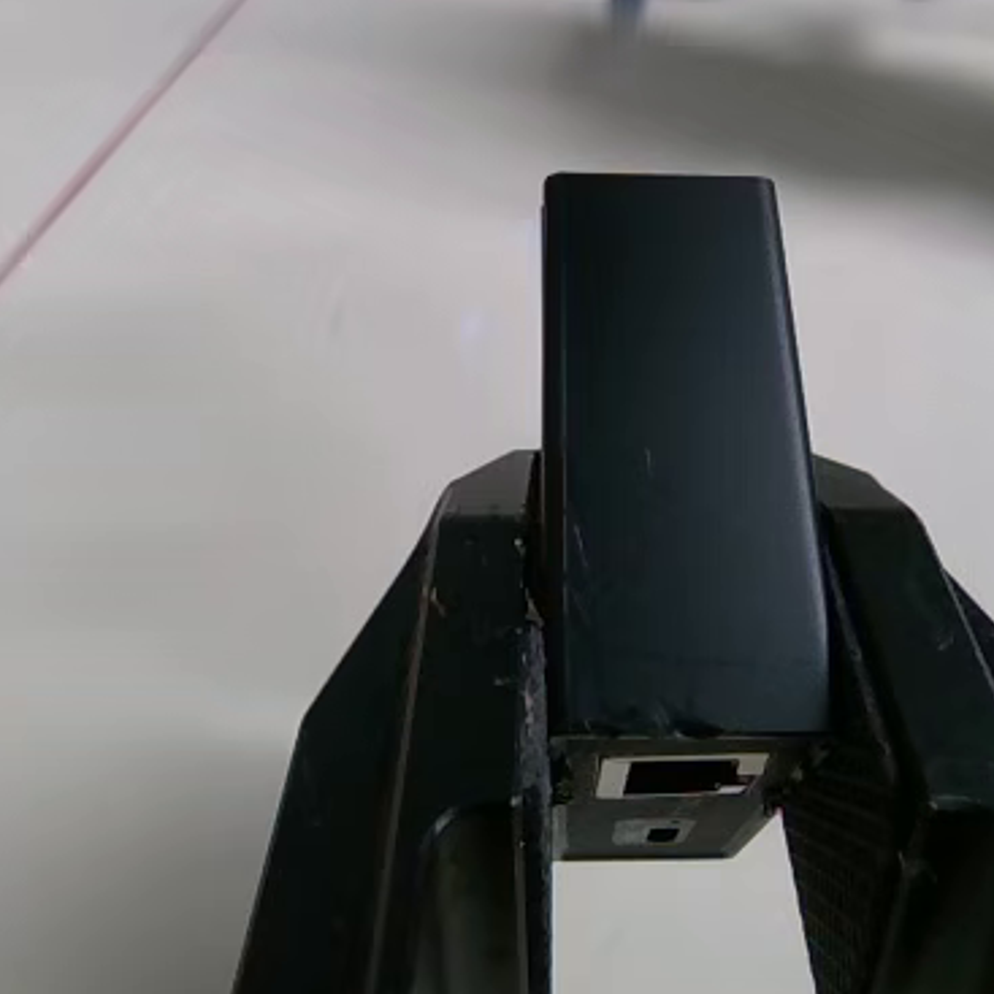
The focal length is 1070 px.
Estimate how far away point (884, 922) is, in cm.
6.2
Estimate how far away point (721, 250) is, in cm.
8.6
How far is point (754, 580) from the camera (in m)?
0.071
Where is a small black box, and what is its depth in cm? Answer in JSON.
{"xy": [670, 448], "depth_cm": 7.6}
